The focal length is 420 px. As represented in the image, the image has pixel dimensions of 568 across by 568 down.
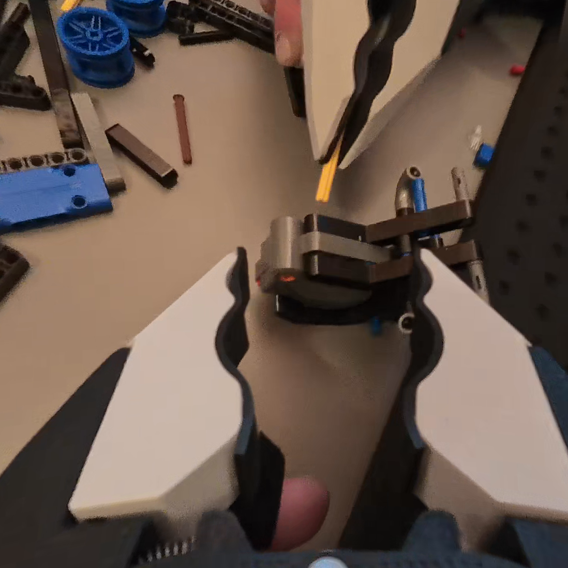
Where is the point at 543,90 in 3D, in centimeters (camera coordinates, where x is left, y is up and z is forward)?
(-17.7, 13.0, 26.6)

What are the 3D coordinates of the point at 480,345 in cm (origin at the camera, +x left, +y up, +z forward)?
(-4.4, -1.4, 8.6)

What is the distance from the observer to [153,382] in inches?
3.36

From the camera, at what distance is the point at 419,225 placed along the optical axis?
0.144m

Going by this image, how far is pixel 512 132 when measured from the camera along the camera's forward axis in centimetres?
25.4

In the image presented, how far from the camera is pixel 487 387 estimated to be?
76 mm

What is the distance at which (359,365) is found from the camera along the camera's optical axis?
0.634 feet

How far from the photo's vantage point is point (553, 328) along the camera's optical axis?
196 millimetres

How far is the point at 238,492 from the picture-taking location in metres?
0.077

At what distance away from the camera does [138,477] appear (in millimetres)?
67

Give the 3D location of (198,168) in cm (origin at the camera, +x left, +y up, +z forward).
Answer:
(4.0, 5.7, 21.9)

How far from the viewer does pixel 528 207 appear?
22.3 centimetres
